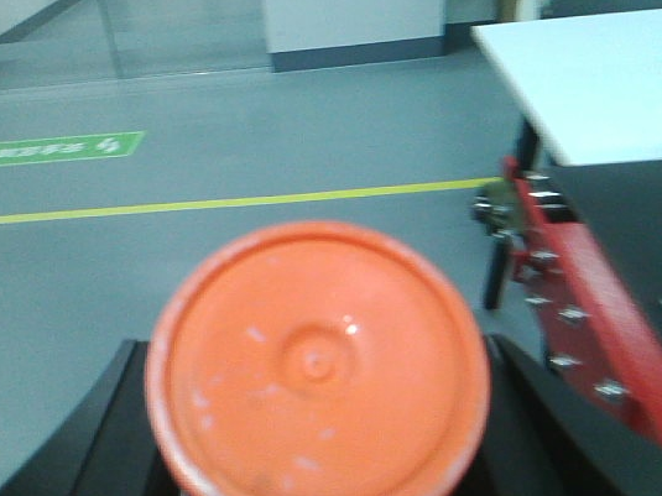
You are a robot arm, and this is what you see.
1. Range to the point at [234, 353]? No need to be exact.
It's roughly 9 centimeters from the lens.
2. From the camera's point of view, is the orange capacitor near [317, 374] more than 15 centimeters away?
No
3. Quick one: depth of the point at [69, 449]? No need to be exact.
About 8 centimeters from the camera.
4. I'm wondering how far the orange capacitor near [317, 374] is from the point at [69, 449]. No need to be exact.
I get 4 centimeters.
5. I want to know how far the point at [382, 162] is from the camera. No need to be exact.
Its depth is about 233 centimeters.
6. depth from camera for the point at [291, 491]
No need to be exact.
Approximately 8 centimeters.
